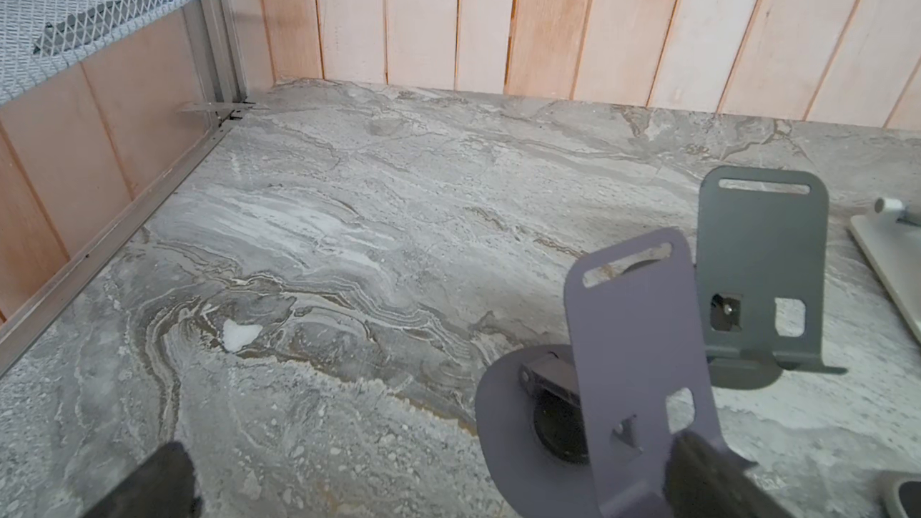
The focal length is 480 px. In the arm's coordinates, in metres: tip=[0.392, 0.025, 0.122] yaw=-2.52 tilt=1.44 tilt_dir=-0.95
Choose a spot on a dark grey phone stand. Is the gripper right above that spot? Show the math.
Dark grey phone stand: pixel (764, 230)
Spot straight below the gripper: below the image
Gap right in the image ≈ 0.155 m
Gap up in the image ≈ 0.120 m
Image right, in the arm's axes = (cos(yaw), sin(yaw)) = (cos(-2.52), sin(-2.52)) = (-0.813, -0.582)
Image up, in the arm's axes = (-sin(yaw), cos(yaw)) = (0.582, -0.813)
Move = gap right × image right + gap up × image up = 0.155 × (-0.813, -0.582) + 0.120 × (0.582, -0.813) = (-0.056, -0.188) m
Goal = tip + move = (0.392, 0.025) + (-0.056, -0.188) = (0.336, -0.163) m
Length of the move = √((-0.056)² + (-0.188)²) = 0.196 m
Lined up (within 0.02 m)? 0.196 ≥ 0.02, so no
